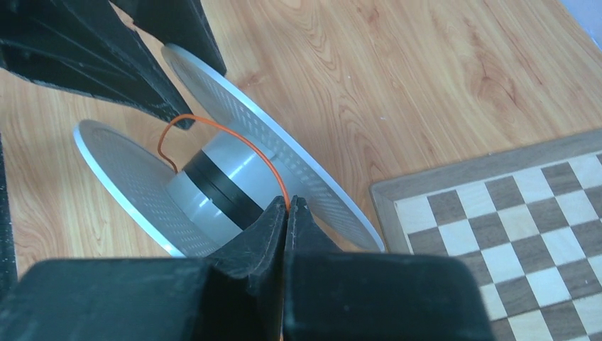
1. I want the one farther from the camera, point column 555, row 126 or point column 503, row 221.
point column 555, row 126
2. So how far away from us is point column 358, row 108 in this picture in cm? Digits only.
35.1
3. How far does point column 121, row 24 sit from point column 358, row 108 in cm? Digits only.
27.2
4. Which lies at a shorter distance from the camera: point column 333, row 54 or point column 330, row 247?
point column 330, row 247
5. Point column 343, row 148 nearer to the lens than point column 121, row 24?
No
